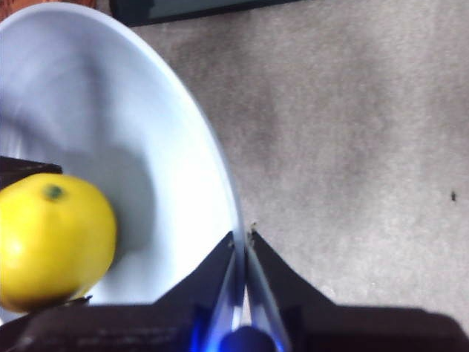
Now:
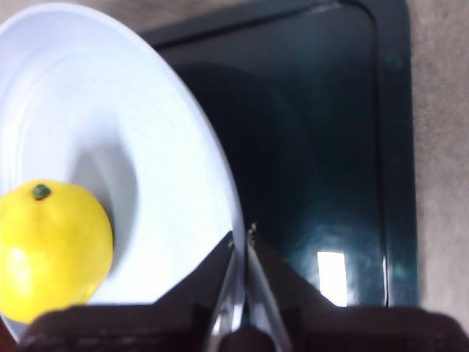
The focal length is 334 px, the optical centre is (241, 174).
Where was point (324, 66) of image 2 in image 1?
out of view
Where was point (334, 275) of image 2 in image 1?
out of view
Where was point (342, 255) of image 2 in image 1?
out of view
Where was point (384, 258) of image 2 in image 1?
out of view
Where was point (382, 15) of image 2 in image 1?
out of view
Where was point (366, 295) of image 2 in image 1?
out of view
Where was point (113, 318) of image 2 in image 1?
on the gripper
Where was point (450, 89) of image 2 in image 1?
out of view
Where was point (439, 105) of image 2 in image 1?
out of view
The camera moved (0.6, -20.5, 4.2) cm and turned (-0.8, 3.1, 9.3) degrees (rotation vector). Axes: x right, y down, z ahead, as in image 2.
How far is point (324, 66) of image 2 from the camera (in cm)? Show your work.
In image 1: out of view, so can't triangulate
Depth ≈ 14.6 cm
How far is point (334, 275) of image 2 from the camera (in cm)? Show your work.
In image 1: out of view, so can't triangulate
Depth ≈ 15.3 cm
